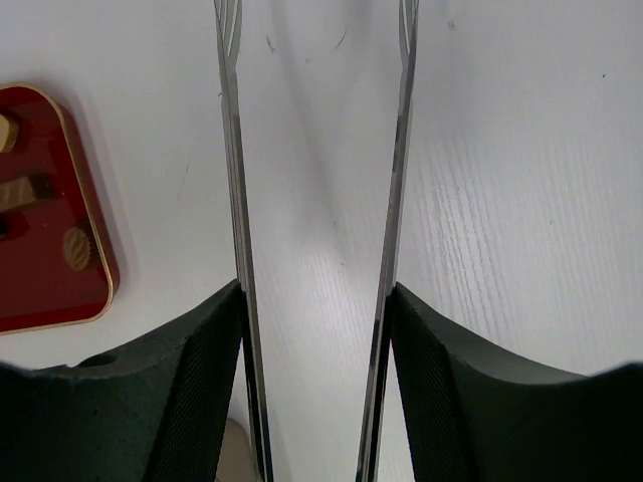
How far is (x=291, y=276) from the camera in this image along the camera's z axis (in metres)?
0.283

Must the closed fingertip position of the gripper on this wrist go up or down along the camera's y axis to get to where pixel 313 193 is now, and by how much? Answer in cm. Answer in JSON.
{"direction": "up", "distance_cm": 5.0}

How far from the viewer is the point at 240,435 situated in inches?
12.12

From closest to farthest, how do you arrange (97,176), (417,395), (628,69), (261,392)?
(417,395) < (628,69) < (97,176) < (261,392)

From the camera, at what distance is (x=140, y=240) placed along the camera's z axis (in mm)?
288

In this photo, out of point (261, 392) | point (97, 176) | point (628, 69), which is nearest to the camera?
point (628, 69)

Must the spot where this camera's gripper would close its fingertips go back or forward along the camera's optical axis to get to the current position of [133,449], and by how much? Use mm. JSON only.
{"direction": "back", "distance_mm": 86}

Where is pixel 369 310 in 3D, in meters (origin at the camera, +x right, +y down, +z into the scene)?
(0.033, 0.051, 0.283)

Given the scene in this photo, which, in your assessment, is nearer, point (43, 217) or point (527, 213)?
point (527, 213)

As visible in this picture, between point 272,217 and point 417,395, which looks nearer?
point 417,395

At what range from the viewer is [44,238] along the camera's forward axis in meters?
0.292

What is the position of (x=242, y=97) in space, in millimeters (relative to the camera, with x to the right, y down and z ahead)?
(-53, -95, 261)

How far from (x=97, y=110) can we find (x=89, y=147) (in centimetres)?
2.6

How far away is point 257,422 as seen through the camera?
12.18 inches

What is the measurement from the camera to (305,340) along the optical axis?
292mm

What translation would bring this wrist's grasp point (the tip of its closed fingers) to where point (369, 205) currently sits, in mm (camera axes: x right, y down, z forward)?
(34, -42, 118)

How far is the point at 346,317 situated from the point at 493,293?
105 millimetres

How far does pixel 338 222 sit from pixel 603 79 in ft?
0.613

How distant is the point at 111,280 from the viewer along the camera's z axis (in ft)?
0.900

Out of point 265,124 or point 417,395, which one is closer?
point 417,395

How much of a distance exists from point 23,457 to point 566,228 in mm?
293

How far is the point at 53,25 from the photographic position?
10.31 inches

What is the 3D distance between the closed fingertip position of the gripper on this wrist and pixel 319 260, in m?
0.130

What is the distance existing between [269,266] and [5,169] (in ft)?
0.675

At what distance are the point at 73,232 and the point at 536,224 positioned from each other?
1.041 ft

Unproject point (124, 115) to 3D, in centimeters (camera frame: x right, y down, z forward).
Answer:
(-13.8, -8.6, 27.0)

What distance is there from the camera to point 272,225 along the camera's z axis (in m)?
0.277
